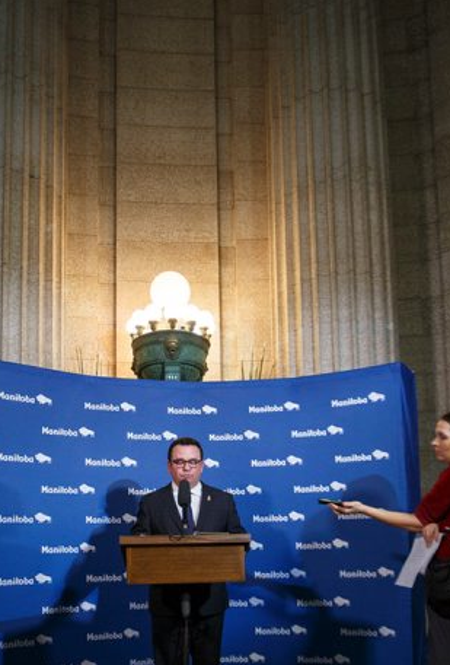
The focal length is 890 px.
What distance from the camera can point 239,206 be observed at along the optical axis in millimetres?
9740

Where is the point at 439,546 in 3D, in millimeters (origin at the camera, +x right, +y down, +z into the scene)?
(1011, 1010, 4229)

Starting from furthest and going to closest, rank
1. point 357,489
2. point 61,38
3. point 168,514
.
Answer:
1. point 61,38
2. point 357,489
3. point 168,514

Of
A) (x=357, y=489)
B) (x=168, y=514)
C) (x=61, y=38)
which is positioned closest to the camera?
(x=168, y=514)

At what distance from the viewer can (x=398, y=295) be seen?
9412mm

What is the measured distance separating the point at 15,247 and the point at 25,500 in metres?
3.37

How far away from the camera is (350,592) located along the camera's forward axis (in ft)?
18.1

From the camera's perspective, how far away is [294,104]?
354 inches

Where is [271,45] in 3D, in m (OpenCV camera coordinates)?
(0.49, -3.01, 9.40)

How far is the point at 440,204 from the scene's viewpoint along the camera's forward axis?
9.55m

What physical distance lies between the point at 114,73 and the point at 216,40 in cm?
126

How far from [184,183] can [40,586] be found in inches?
218

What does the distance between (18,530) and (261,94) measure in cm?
638

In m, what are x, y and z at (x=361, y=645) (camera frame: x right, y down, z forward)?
(0.83, 1.91, 5.43)

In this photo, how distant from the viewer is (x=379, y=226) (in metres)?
8.54

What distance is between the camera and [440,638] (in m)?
4.27

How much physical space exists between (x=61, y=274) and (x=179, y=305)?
3.78ft

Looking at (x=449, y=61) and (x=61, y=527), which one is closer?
(x=61, y=527)

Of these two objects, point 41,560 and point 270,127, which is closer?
point 41,560

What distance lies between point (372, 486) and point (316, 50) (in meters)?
5.12

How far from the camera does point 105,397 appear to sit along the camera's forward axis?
5721 mm

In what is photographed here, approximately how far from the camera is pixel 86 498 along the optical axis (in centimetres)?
553

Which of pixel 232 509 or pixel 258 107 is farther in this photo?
pixel 258 107
